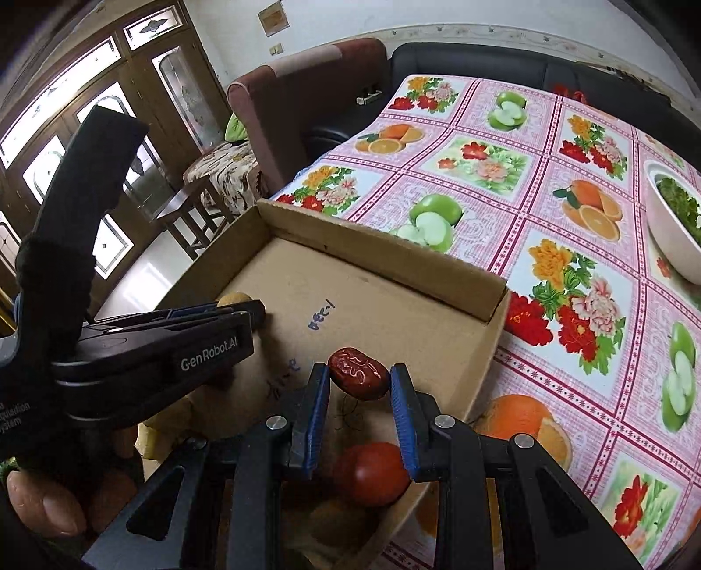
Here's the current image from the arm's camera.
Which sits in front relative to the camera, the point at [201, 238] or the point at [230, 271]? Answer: point at [230, 271]
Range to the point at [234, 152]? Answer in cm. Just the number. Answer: 167.7
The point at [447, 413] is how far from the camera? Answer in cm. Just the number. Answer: 11.7
